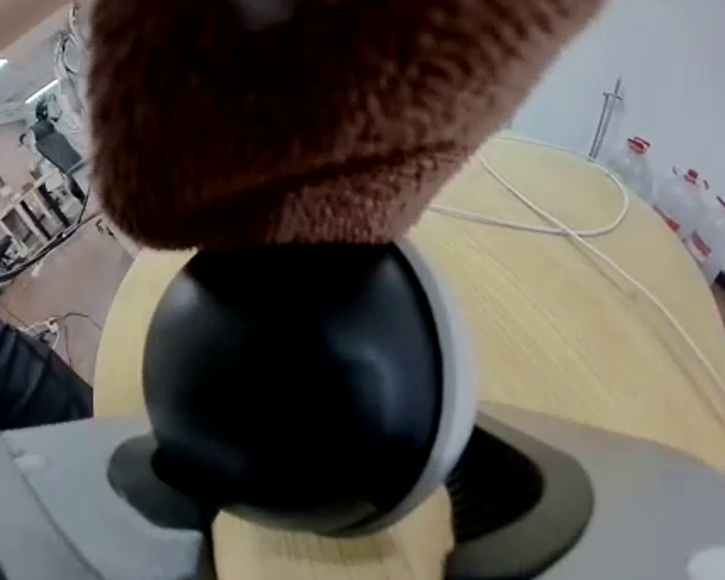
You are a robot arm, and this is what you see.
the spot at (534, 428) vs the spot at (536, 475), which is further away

Looks like the spot at (534, 428).

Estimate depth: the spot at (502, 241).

Depth: 19.6 centimetres.

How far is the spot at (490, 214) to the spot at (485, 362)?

I get 14.4 centimetres.

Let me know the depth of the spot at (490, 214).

Approximately 22.0 centimetres.

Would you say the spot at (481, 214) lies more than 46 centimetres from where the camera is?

no

